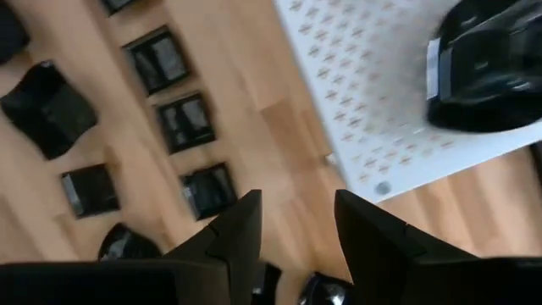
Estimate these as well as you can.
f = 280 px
How far apart, point to point, are point x=482, y=87 and point x=286, y=115? Measure in metres.
=> ~0.200 metres
What's the depth of point x=389, y=278 in this frame? Measure in metres.
=> ~0.066 metres
Check which of point x=286, y=115 and point x=518, y=70 is farther from the camera.
=> point x=286, y=115
